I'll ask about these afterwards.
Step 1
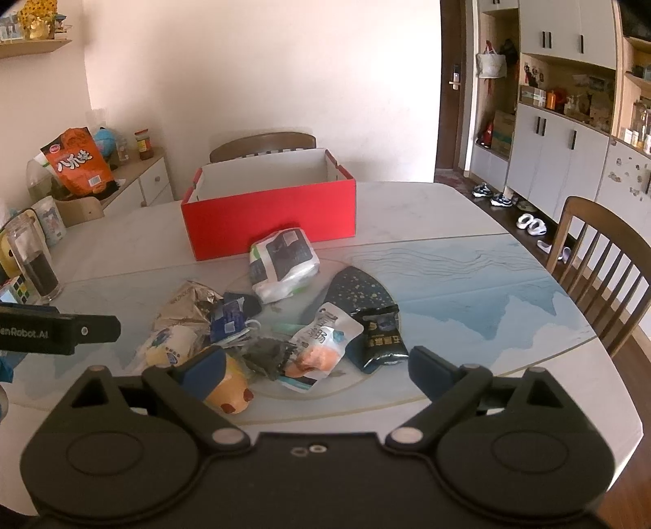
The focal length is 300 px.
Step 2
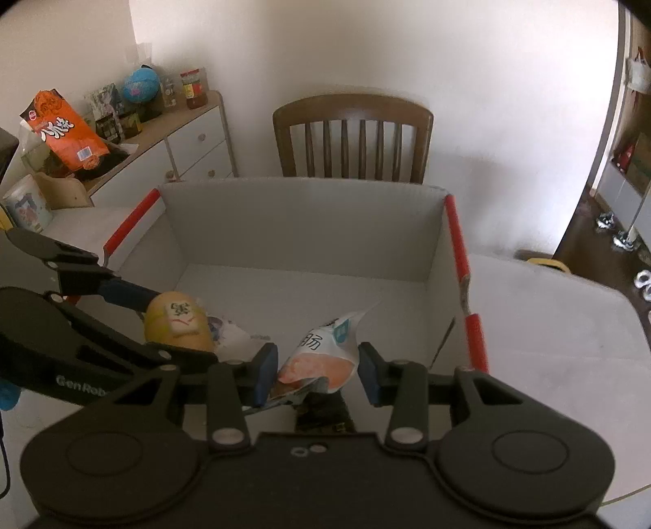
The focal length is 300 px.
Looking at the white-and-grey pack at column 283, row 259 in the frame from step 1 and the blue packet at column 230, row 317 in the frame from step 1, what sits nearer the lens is the blue packet.
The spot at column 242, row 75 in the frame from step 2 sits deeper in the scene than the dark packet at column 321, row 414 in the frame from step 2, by 0.63 m.
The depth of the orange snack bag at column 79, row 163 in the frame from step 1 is 0.63 m.
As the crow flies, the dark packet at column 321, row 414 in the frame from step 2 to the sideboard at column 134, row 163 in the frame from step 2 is 0.72 m.
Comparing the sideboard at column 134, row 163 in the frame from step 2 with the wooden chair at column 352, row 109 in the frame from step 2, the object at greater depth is the wooden chair.
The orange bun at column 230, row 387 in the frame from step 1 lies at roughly 0.26 m from the camera.
